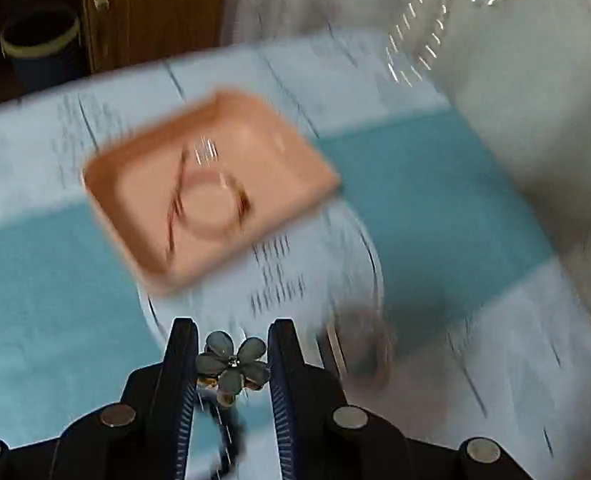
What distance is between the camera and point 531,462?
13.30 inches

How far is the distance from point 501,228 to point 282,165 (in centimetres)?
25.3

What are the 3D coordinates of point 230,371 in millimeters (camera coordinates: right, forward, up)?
(-18, 125, -39)

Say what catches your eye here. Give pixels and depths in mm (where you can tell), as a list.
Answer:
- dark band (227, 453)
- flower hairpiece (234, 361): 127 mm
- bangle (210, 203)

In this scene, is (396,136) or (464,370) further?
(396,136)

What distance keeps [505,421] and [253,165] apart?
338mm

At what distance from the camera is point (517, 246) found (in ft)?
1.47

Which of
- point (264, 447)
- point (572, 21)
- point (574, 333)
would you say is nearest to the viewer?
point (264, 447)

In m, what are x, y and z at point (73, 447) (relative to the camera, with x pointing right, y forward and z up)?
(-0.037, 0.064, -0.037)

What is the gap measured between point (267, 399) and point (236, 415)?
26 millimetres

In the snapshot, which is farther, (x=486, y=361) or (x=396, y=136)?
(x=396, y=136)

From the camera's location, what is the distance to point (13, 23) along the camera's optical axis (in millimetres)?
962

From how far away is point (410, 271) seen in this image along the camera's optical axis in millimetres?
395

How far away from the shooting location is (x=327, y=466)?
2.87 inches

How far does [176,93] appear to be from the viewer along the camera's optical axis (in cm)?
42.1

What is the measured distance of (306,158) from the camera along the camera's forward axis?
1.226 ft

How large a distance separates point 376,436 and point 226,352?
6.3cm

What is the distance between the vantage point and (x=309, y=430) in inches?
3.16
